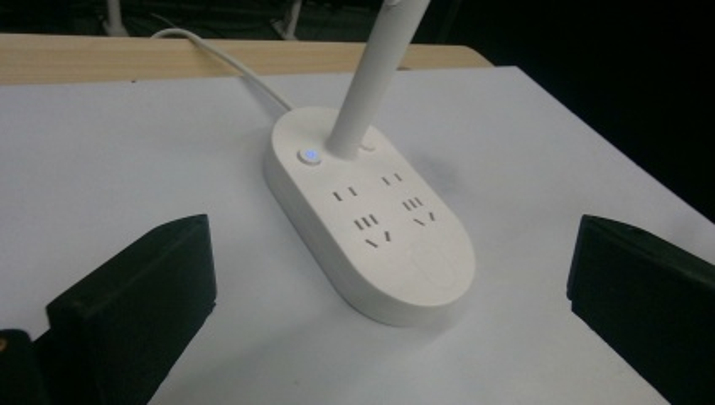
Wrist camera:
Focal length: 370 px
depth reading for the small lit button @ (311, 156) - 24.5 centimeters.
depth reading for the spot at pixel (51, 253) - 18.3 centimeters.
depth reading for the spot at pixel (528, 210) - 36.3 centimeters.
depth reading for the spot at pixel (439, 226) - 25.0 centimeters.
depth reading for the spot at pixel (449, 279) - 22.3 centimeters.
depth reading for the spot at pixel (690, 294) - 6.3 centimeters.
